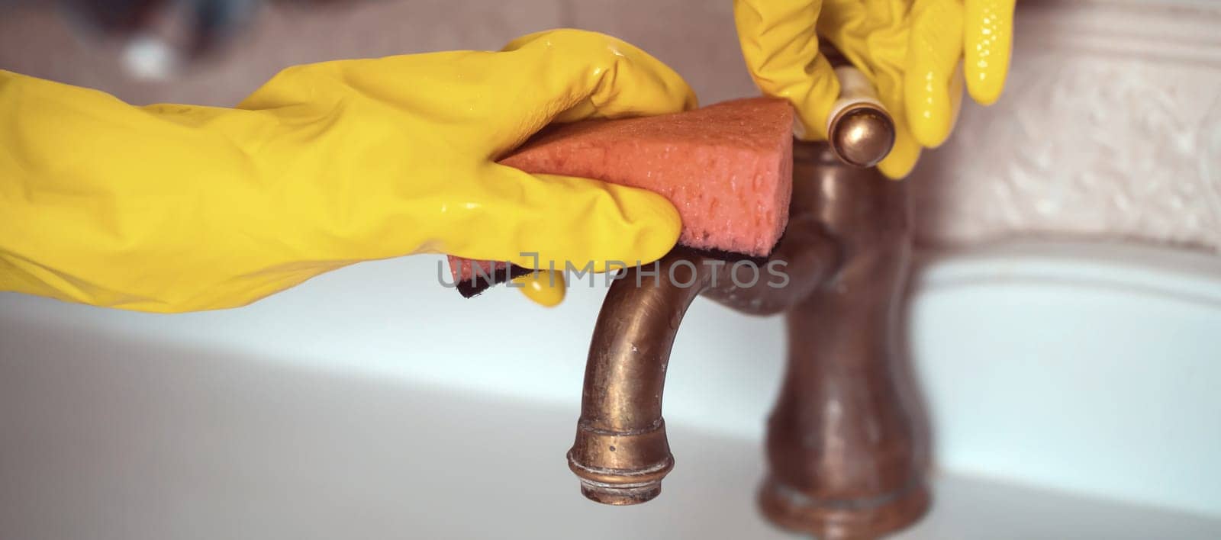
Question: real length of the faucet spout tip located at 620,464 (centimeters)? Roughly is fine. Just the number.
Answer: 3

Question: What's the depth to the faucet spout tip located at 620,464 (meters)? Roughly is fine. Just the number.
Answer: 0.43

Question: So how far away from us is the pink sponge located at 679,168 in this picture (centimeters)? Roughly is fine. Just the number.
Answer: 43

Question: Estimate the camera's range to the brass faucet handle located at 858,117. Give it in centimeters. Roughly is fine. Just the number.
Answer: 45

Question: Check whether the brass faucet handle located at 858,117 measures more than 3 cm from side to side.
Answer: nope

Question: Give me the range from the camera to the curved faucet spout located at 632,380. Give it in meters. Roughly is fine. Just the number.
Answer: 0.44

